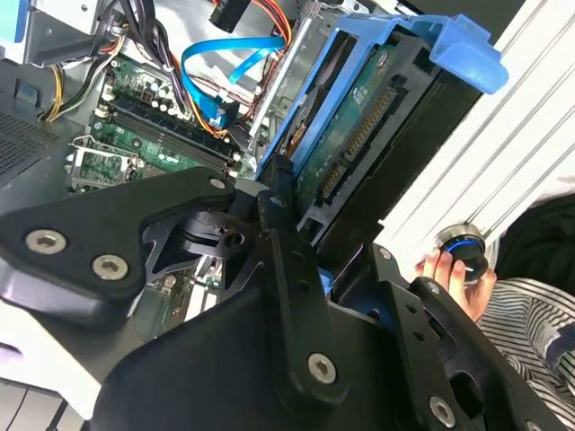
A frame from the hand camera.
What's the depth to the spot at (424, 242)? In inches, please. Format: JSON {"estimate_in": 19.9}
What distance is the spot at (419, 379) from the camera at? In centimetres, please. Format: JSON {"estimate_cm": 7.1}
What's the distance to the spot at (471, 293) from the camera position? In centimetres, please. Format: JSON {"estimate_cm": 49.3}
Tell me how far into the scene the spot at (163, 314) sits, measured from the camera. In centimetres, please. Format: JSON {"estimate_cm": 43.5}
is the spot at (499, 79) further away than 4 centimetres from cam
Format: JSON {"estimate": true}
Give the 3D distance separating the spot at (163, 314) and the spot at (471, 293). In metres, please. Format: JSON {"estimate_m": 0.412}
